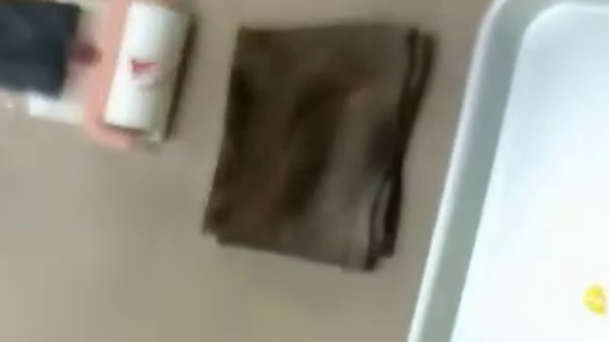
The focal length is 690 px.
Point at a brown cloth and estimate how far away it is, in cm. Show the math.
Position in the image: (324, 97)
Edge pixels: (294, 254), (339, 26)
Size in pixels = √((339 - 294)² + (254 - 26)²) = 232 px
Real size ≈ 15.8 cm
Depth = focal length × real size / size in pixels = 690 × 15.8 / 232 = 47.0 cm
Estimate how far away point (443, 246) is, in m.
0.386
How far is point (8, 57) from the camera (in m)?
0.518
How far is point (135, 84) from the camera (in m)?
0.527
